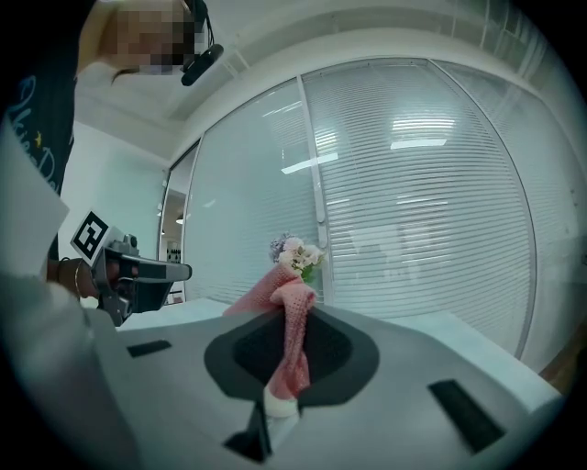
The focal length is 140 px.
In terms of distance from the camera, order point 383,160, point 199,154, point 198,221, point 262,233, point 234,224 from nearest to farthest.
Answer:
point 383,160, point 262,233, point 234,224, point 198,221, point 199,154

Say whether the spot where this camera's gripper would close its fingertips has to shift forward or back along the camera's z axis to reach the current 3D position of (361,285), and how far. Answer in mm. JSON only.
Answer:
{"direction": "forward", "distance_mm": 344}

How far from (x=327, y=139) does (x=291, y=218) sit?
0.41 metres

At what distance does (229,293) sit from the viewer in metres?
0.71

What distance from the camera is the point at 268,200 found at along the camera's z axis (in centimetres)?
66.5

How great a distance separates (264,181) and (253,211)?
0.17 metres

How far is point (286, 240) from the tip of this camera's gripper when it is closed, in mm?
307

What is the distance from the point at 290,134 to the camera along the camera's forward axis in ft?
2.19

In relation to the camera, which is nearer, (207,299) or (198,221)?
(207,299)

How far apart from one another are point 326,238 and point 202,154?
1.36 metres

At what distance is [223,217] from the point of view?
2.577 feet

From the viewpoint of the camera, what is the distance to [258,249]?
0.66 meters

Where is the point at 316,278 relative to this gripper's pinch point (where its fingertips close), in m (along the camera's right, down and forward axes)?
(0.093, 0.119, 0.419)

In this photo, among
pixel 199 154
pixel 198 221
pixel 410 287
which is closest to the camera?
pixel 410 287

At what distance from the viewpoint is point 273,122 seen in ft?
2.40

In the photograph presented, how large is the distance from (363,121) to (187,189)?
1.40m

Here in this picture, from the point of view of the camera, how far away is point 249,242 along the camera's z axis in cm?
68.1

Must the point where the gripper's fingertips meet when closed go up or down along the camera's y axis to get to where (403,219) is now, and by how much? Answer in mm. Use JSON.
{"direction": "up", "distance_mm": 106}

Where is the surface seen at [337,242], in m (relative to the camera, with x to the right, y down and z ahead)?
(0.161, 0.030, 0.504)

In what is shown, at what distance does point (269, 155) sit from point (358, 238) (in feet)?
2.07

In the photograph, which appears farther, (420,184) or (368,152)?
(368,152)

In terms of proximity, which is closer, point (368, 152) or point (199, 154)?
point (368, 152)

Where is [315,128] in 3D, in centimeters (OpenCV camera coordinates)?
(10.6, -54.0, 59.9)

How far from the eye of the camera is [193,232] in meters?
0.91

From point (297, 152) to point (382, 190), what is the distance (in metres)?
0.44

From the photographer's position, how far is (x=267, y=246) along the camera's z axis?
63.8 centimetres

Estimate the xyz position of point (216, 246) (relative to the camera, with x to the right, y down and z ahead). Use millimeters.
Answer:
(-481, 71, 783)
